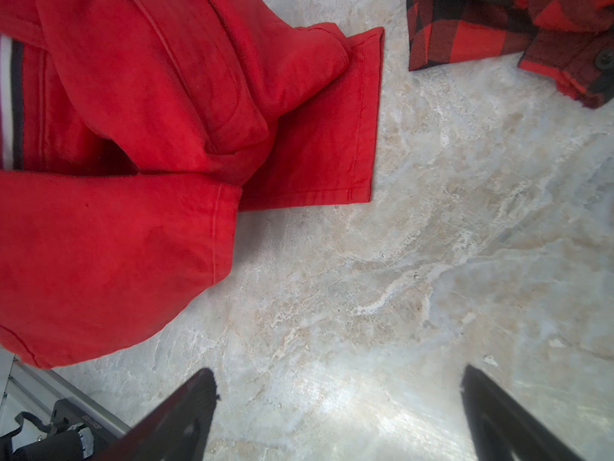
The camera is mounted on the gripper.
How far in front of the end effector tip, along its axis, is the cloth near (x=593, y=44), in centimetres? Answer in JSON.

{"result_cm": 15.0}

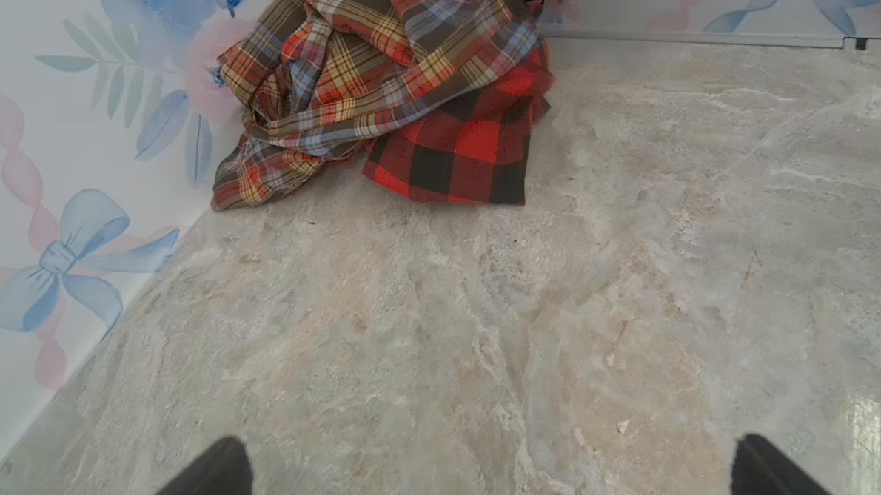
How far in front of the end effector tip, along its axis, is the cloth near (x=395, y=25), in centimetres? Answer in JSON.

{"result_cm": 38.7}

